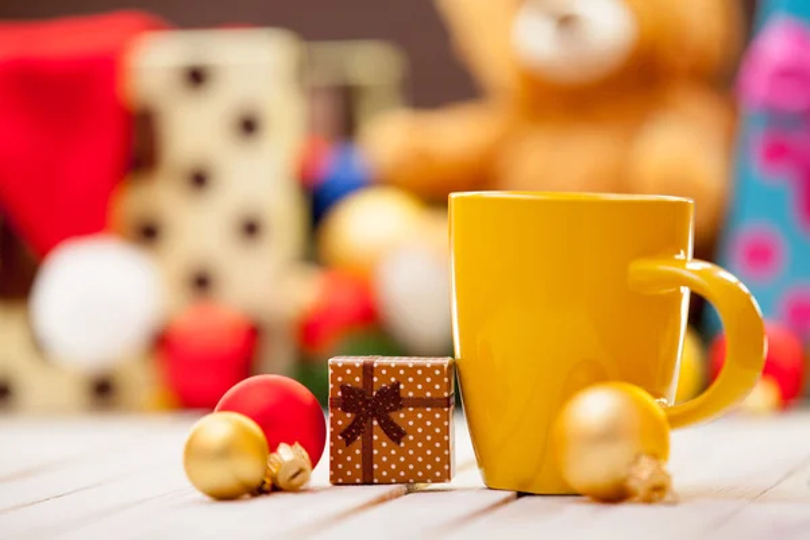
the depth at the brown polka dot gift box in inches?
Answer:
26.2
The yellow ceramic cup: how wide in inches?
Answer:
4.3
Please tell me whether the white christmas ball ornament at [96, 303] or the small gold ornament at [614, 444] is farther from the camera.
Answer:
white christmas ball ornament
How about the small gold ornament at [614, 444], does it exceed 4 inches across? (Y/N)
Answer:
N
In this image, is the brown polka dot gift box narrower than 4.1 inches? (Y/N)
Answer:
Y
